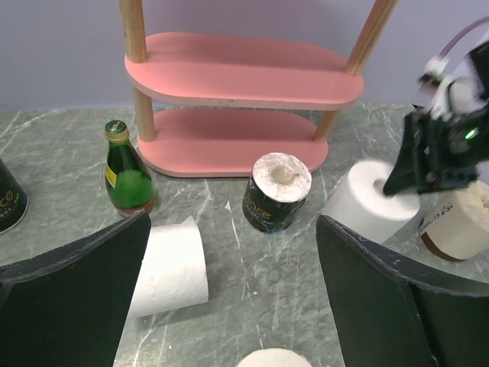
Query: Would a sideways shift to the camera's left take the gripper toward or away from the green bottle located at [127, 179]?
Result: Toward.
Query: If the white roll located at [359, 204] were pushed sideways until it fit snugly against the green bottle located at [127, 179], which way would it travel in the photo, left or right?
Result: Left.
Query: Which direction, right or left, do you sweep the white roll to get it farther from the gripper, as the camera sees it?
Result: Right.
